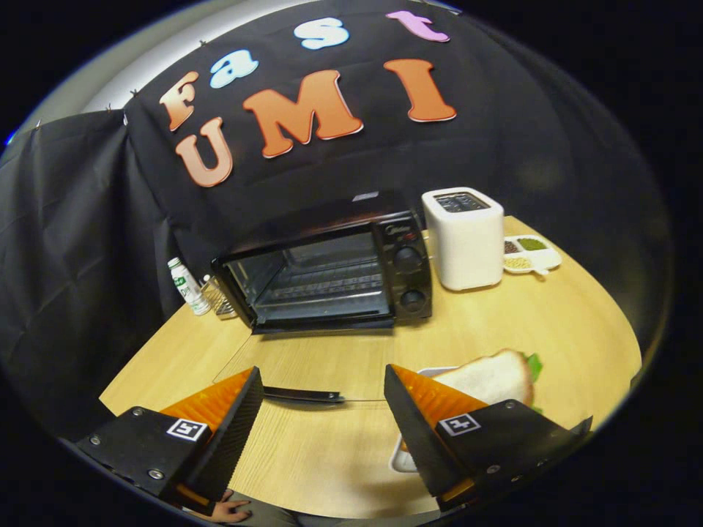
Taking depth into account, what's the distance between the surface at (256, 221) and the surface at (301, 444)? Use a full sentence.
The real-world distance between the surface at (256, 221) and the surface at (301, 444) is approximately 79.9 cm.
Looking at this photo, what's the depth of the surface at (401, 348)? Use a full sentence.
The surface at (401, 348) is at a depth of 31.1 cm.
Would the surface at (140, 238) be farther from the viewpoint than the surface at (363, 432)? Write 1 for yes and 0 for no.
1
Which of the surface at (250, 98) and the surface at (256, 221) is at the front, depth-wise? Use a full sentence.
Of the surface at (250, 98) and the surface at (256, 221), nearest the camera position is the surface at (250, 98).
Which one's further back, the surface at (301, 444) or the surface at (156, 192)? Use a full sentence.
Ranking the surface at (301, 444) and the surface at (156, 192) by depth, the farther comes out as the surface at (156, 192).
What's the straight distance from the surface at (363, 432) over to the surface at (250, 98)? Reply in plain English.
Straight-line distance, the surface at (363, 432) to the surface at (250, 98): 97.0 cm.
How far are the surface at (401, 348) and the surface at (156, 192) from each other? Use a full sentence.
The straight-line distance between the surface at (401, 348) and the surface at (156, 192) is 116.3 cm.
